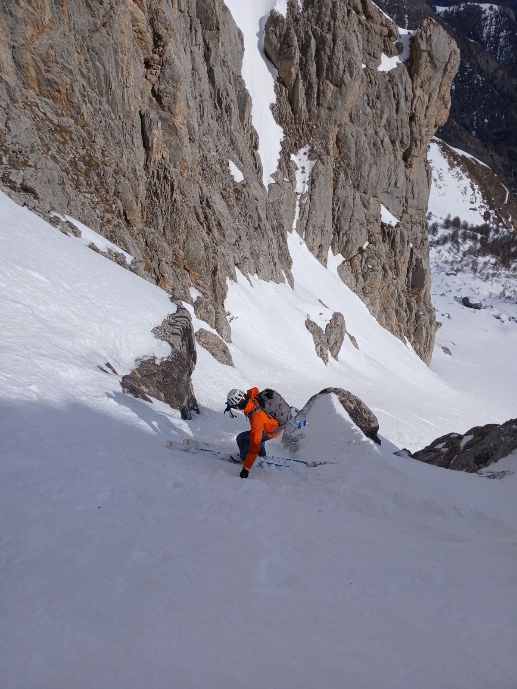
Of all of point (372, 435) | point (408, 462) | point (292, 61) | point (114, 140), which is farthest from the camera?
point (292, 61)

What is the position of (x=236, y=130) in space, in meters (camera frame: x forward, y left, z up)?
(36.31, 1.92, 18.55)

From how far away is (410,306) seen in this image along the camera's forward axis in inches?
2163

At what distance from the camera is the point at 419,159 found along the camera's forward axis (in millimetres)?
56375

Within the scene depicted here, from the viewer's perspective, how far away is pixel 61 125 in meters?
17.0

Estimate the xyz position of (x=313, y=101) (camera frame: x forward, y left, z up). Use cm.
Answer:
(4625, -610, 2680)

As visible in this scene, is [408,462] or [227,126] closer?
[408,462]

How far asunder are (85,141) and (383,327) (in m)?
39.2

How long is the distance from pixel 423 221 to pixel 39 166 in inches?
2084

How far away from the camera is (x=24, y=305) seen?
300 inches

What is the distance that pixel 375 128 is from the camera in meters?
50.9

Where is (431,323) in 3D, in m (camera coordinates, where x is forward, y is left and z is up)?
(56.25, -23.13, 2.80)

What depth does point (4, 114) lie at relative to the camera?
14727 mm

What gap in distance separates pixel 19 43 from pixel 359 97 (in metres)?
42.7

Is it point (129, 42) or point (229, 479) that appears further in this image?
point (129, 42)

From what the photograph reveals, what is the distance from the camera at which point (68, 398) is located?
6055 millimetres

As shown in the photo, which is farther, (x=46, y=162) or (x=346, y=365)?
(x=346, y=365)

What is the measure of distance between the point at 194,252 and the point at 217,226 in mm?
5074

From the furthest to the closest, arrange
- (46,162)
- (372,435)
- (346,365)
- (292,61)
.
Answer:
(292,61), (346,365), (46,162), (372,435)

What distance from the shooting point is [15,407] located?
5.16m

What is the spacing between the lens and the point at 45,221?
1242 cm

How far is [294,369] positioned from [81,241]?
14.1 meters

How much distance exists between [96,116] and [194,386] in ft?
42.6
